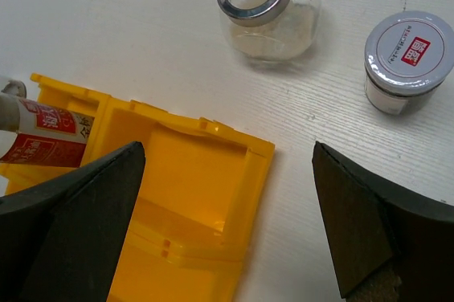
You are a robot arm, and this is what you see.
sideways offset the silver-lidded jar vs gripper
right: 12.8 centimetres
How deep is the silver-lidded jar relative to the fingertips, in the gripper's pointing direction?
about 9.6 centimetres
